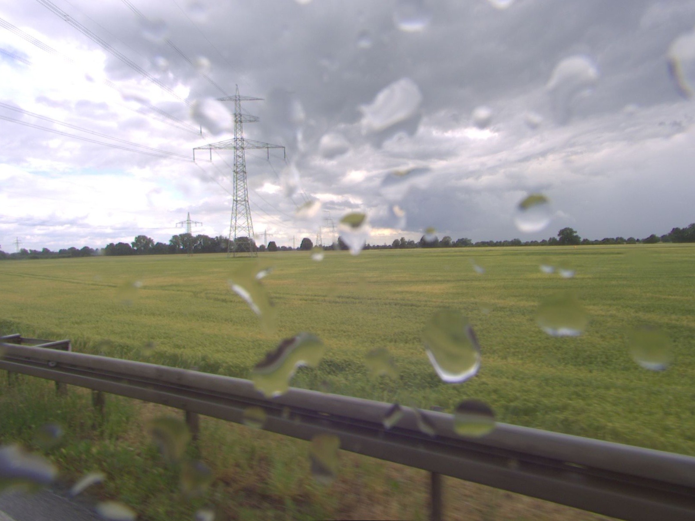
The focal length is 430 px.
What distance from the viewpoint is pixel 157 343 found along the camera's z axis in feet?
36.6

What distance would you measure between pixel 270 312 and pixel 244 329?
346cm

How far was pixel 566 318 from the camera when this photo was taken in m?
15.1

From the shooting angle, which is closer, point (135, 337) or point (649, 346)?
point (649, 346)

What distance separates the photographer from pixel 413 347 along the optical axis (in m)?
11.3

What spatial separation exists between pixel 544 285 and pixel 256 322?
20884 mm

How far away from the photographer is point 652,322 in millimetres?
14063

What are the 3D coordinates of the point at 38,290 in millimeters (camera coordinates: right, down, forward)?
(-22454, 2108, 31646)

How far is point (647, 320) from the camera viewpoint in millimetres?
14283

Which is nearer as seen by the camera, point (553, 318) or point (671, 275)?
point (553, 318)

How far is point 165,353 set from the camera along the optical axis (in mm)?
9706

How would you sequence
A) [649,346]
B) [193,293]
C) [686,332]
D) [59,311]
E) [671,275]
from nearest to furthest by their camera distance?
[649,346] < [686,332] < [59,311] < [193,293] < [671,275]

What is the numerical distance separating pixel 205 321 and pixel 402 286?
52.9 feet

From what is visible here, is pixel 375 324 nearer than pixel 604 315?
Yes

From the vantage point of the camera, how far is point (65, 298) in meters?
25.1

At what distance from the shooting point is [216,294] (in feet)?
86.4

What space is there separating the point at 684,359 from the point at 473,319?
676 cm

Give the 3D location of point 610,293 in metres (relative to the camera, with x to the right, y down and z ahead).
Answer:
(14.39, 1.76, 22.92)

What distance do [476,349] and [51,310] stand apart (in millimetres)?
18156

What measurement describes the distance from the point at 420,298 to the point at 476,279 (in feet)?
46.2

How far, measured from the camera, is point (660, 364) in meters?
9.22

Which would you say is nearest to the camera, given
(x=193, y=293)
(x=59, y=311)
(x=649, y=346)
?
(x=649, y=346)

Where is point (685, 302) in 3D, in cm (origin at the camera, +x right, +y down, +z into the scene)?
(1554, 186, 1909)
